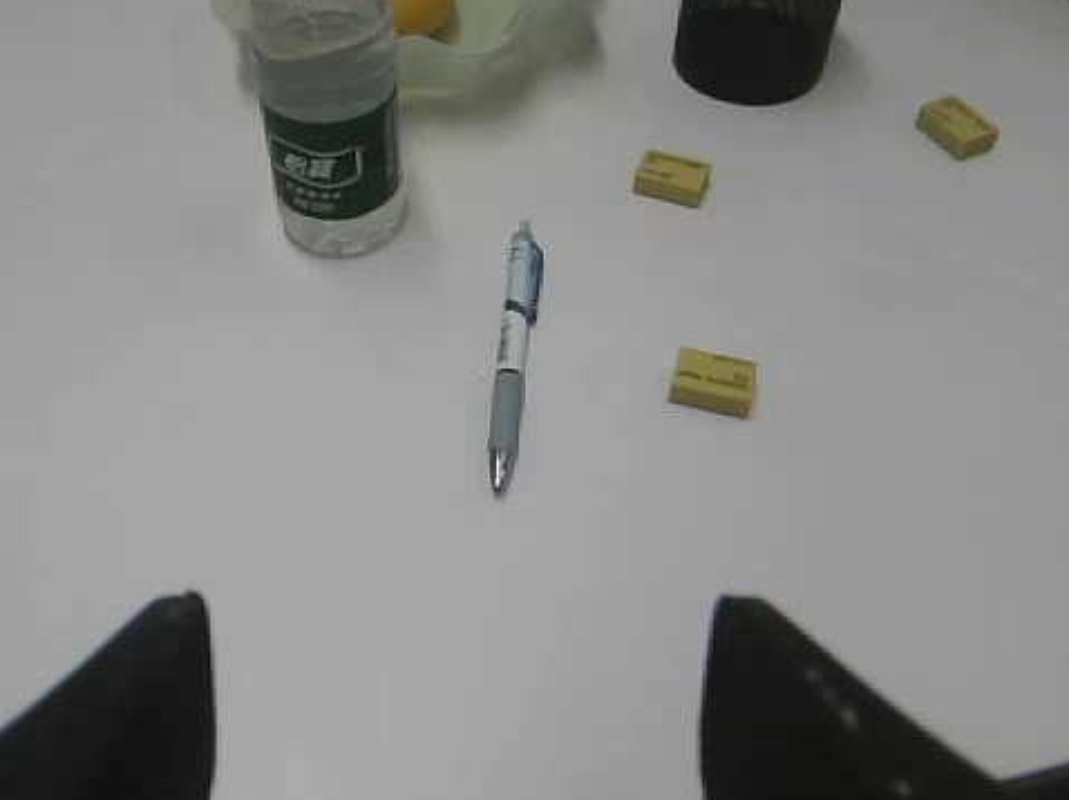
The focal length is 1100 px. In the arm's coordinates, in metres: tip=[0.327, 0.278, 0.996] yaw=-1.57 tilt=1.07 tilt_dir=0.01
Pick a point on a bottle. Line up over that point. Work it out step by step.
Bottle: at (323, 16)
Spot straight below the gripper: below the picture
Error right in the picture ≈ -0.046 m
Error up in the picture ≈ 0.322 m
Picture right, in the arm's axes = (cos(yaw), sin(yaw)) = (cos(-1.57), sin(-1.57)) = (0.001, -1.000)
Picture up, in the arm's axes = (-sin(yaw), cos(yaw)) = (1.000, 0.001)
Move = error right × picture right + error up × picture up = -0.046 × (0.001, -1.000) + 0.322 × (1.000, 0.001) = (0.322, 0.046) m
New position = tip + move = (0.327, 0.278) + (0.322, 0.046) = (0.649, 0.324) m
Distance to move = √(0.322² + 0.046²) = 0.325 m
Lined up already (within 0.02 m)? 0.325 ≥ 0.02, so no
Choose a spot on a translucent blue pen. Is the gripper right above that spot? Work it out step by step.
Translucent blue pen: at (526, 258)
Spot straight below the gripper: below the picture
Error right in the picture ≈ 0.035 m
Error up in the picture ≈ 0.308 m
Picture right, in the arm's axes = (cos(yaw), sin(yaw)) = (cos(-1.57), sin(-1.57)) = (0.001, -1.000)
Picture up, in the arm's axes = (-sin(yaw), cos(yaw)) = (1.000, 0.001)
Move = error right × picture right + error up × picture up = 0.035 × (0.001, -1.000) + 0.308 × (1.000, 0.001) = (0.308, -0.035) m
New position = tip + move = (0.327, 0.278) + (0.308, -0.035) = (0.635, 0.243) m
Distance to move = √(0.308² + (-0.035)²) = 0.310 m
Lined up (within 0.02 m)? 0.310 ≥ 0.02, so no
